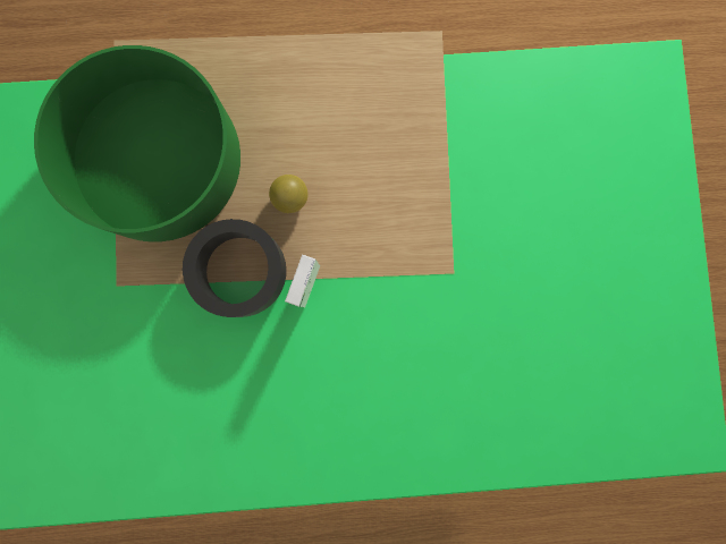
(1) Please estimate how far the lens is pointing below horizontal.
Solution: Around 86°.
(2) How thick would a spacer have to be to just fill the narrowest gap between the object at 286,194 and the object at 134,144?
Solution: Around 0.042m.
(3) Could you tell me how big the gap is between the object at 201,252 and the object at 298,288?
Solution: Around 0.016m.
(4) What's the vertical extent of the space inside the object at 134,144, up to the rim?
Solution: Around 0.078m.
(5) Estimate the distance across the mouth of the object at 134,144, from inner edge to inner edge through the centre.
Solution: Around 0.186m.
